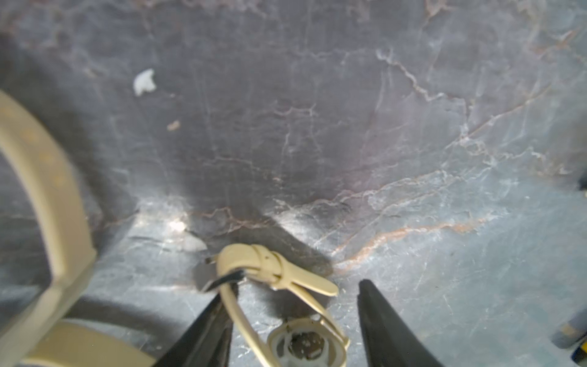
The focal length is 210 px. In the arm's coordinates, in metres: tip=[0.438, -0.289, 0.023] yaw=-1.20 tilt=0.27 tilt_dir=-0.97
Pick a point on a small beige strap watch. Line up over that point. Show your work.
Small beige strap watch: pixel (263, 260)
Going straight down, the gripper lands at: (296, 293)
Gap right in the image ≈ -0.014 m
Gap up in the image ≈ 0.024 m
Image right, in the arm's axes = (cos(yaw), sin(yaw)) = (cos(-1.20), sin(-1.20)) = (0.362, -0.932)
Image up, in the arm's axes = (-sin(yaw), cos(yaw)) = (0.932, 0.362)
Move = gap right * image right + gap up * image up = -0.014 * (0.362, -0.932) + 0.024 * (0.932, 0.362) = (0.017, 0.022) m
New position = tip + move = (0.438, -0.289) + (0.017, 0.022) = (0.455, -0.267) m
Length of the move = sqrt(0.017^2 + 0.022^2) = 0.028 m
Lined up to begin with (within 0.02 m)? 0.028 >= 0.02, so no
